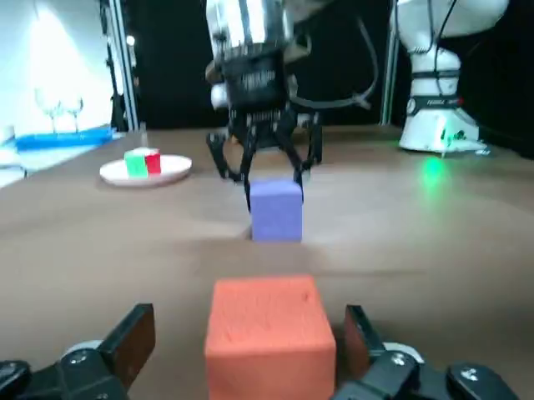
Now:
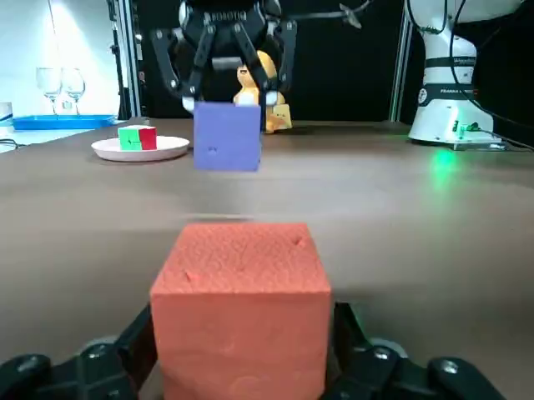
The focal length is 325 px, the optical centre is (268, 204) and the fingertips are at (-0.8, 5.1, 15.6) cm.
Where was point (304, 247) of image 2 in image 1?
[312, 303]
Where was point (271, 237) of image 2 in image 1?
[286, 294]
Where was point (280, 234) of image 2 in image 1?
[293, 291]
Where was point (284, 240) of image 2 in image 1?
[297, 297]
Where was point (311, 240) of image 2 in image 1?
[316, 295]
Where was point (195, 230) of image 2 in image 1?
[226, 290]
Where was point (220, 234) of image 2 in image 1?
[246, 294]
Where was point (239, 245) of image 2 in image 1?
[263, 304]
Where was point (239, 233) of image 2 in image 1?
[261, 292]
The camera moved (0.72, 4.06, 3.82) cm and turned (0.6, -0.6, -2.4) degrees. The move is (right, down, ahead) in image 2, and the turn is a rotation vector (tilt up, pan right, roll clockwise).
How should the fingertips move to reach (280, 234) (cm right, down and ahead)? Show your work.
Same point in image 1: (293, 291)
Lens distortion: small
Without the rotation = (293, 291) rotated by (-0.6, 0.6, 2.4) degrees = (293, 296)
Shift in y = 296 - 234 = 62 px
Pixels from centre = 296 - 204 = 92 px
Depth = (focal length * move down - pixels from centre * move ahead) / shift = (325 * 4.06 - 92 * 3.82) / 62 = (1319.5 - 351.44) / 62 = 968.06 / 62 = 15.6 cm
Right of the camera = (x - centre x) * depth / focal length = (280 - 268) * 15.6 / 325 = 0.6 cm
Down from the camera = (y - centre y) * depth / focal length = (234 - 204) * 15.6 / 325 = 1.4 cm
From the fingertips = (right, down, depth) - fingertips = (0.6, 1.4, 15.6) - (-0.8, 5.1, 15.6) = (1.4, -3.7, 0.0) cm
Would the fingertips close on that exact spot? no
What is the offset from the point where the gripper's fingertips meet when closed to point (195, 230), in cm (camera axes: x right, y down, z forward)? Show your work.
Same point in image 1: (226, 290)
Lens distortion: small
Without the rotation = (226, 290) rotated by (-0.6, 0.6, 2.4) degrees = (226, 292)
Shift in y = 292 - 230 = 62 px
Pixels from centre = 292 - 204 = 88 px
Depth = (focal length * move down - pixels from centre * move ahead) / shift = (325 * 4.06 - 88 * 3.82) / 62 = (1319.5 - 336.16) / 62 = 983.34 / 62 = 15.9 cm
Right of the camera = (x - centre x) * depth / focal length = (195 - 268) * 15.9 / 325 = -3.6 cm
Down from the camera = (y - centre y) * depth / focal length = (230 - 204) * 15.9 / 325 = 1.3 cm
From the fingertips = (right, down, depth) - fingertips = (-3.6, 1.3, 15.9) - (-0.8, 5.1, 15.6) = (-2.8, -3.8, 0.3) cm
Would the fingertips close on that exact spot? no
